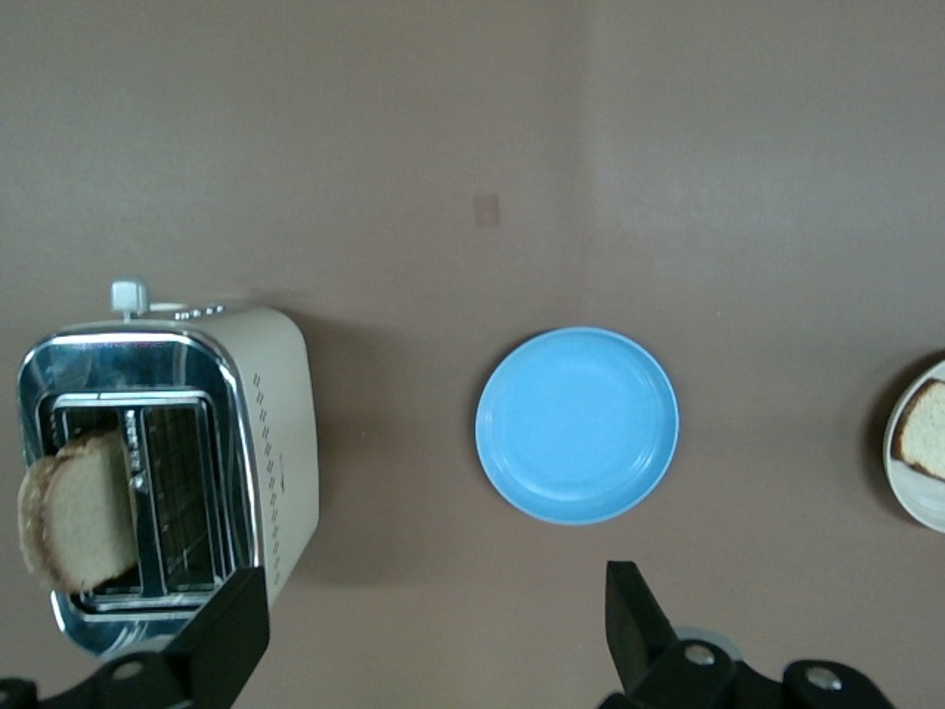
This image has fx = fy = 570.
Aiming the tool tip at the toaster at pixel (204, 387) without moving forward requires 17.1 centimeters left and 2.6 centimeters up.
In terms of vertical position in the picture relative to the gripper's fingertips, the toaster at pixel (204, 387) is further up.
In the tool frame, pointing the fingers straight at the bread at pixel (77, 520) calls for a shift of 24.9 centimeters left and 5.9 centimeters down.
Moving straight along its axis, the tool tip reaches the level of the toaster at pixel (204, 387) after 21.6 centimeters.
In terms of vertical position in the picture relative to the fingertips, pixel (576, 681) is further down.
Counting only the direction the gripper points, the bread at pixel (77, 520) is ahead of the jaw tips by 19.8 centimeters.
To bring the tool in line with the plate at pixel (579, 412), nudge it right.
